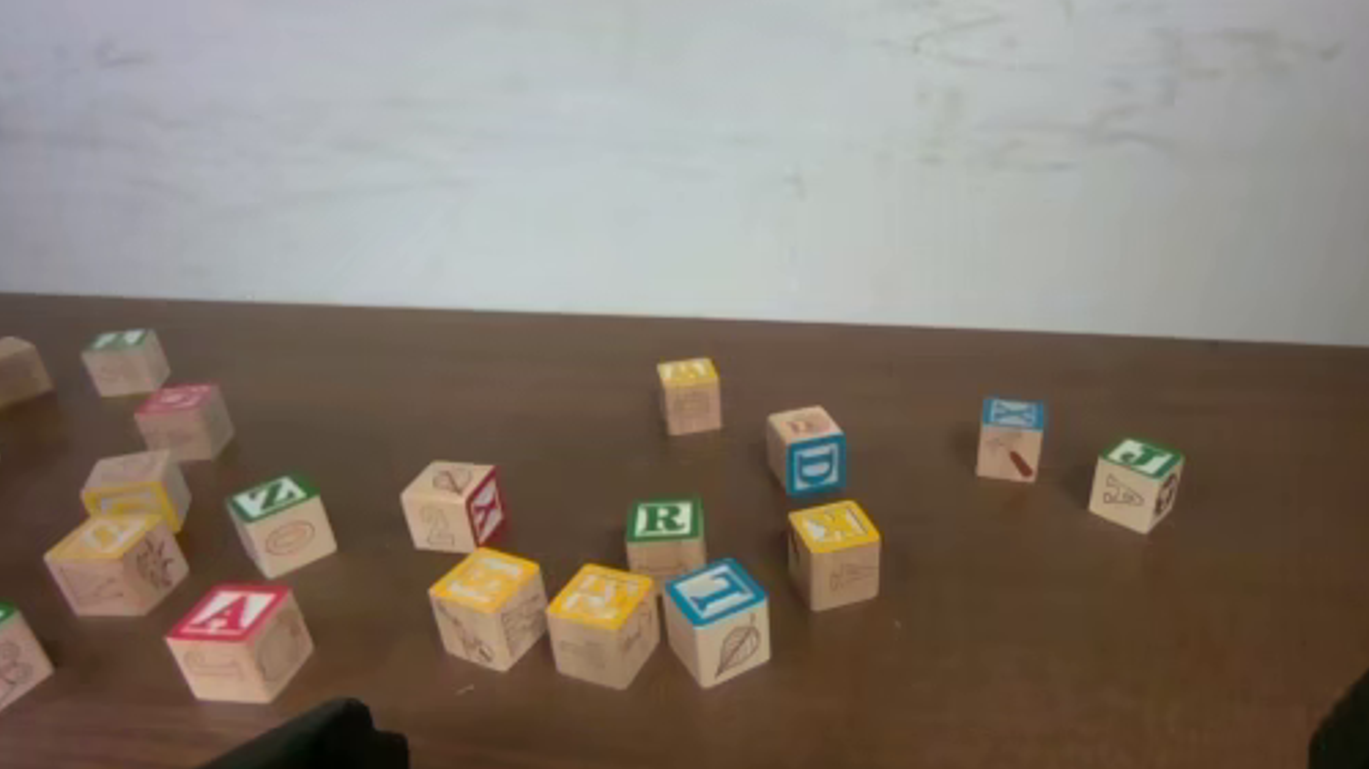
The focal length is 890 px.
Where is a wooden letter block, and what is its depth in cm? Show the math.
Position in the image: (600, 608)
Edges: (548, 615), (658, 638)
Apparent size = √((658 - 548)² + (638 - 615)²) = 112 px
Actual size ≈ 4.2 cm
Depth = focal length × actual size / apparent size = 890 × 4.2 / 112 = 33.4 cm
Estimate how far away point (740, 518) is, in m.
0.433
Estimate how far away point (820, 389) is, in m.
0.558
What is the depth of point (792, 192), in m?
0.608
